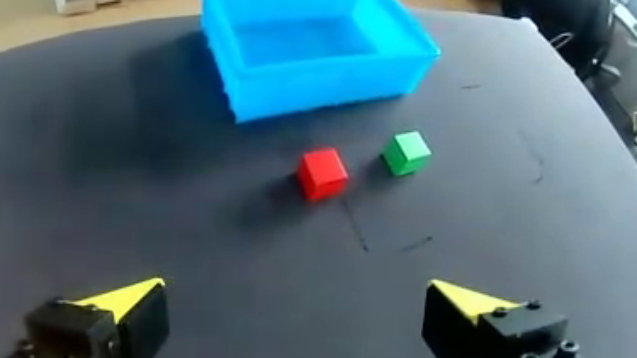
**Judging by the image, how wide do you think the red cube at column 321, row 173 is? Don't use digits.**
Four centimetres.

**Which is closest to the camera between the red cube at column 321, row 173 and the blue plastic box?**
The red cube.

